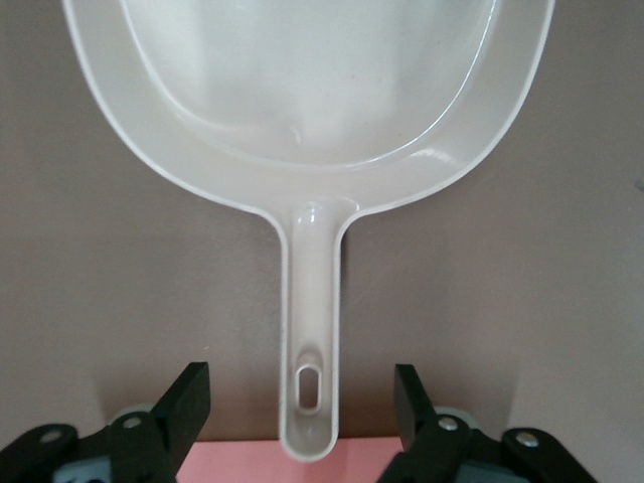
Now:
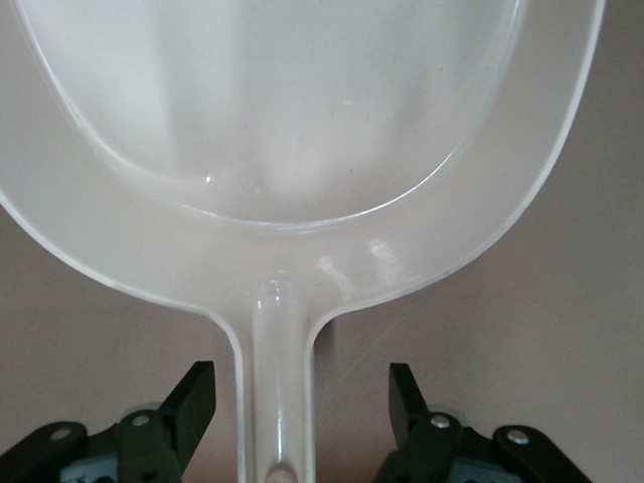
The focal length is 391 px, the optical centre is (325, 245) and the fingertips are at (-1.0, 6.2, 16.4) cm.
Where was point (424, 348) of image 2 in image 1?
[421, 280]
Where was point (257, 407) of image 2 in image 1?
[294, 294]
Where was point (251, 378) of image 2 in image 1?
[291, 267]
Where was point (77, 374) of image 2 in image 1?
[130, 294]
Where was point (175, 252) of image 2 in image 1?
[233, 178]
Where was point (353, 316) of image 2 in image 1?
[364, 249]
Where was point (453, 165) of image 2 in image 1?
[446, 120]
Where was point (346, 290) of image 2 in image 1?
[363, 202]
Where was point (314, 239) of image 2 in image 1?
[337, 176]
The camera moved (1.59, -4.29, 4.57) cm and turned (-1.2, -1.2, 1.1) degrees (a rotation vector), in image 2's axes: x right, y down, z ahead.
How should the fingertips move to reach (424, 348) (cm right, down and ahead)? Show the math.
In image 1: (421, 280)
Lens distortion: small
With the camera's turn undone = (421, 280) rotated by (1.2, 1.2, -1.1) degrees = (430, 270)
Parallax in y = 270 - 348 = -78 px
Pixels from centre = 270 - 245 = 25 px
Depth = (focal length × move down - pixels from centre × move ahead) / parallax = (391 × (-4.29) - 25 × 4.57) / (-78) = (-1677.39 - 114.25) / (-78) = -1791.64 / (-78) = 23.0 cm
Right of the camera = (x - centre x) × depth / focal length = (424 - 325) × 23.0 / 391 = 5.8 cm
Down from the camera = (y - centre y) × depth / focal length = (348 - 245) × 23.0 / 391 = 6.1 cm
From the fingertips = (right, down, depth) - fingertips = (5.8, 6.1, 23.0) - (-1.0, 6.2, 16.4) = (6.8, -0.1, 6.6) cm
Between the fingers? no
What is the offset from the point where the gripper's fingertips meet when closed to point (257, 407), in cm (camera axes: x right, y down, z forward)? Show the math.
In image 1: (294, 294)
Lens distortion: small
With the camera's turn undone = (294, 294) rotated by (1.2, 1.2, -1.1) degrees = (303, 286)
Parallax in y = 286 - 407 = -121 px
Pixels from centre = 286 - 245 = 41 px
Depth = (focal length × move down - pixels from centre × move ahead) / parallax = (391 × (-4.29) - 41 × 4.57) / (-121) = (-1677.39 - 187.37) / (-121) = -1864.76 / (-121) = 15.4 cm
Right of the camera = (x - centre x) × depth / focal length = (257 - 325) × 15.4 / 391 = -2.7 cm
Down from the camera = (y - centre y) × depth / focal length = (407 - 245) × 15.4 / 391 = 6.4 cm
From the fingertips = (right, down, depth) - fingertips = (-2.7, 6.4, 15.4) - (-1.0, 6.2, 16.4) = (-1.7, 0.2, -1.0) cm
Between the fingers? yes
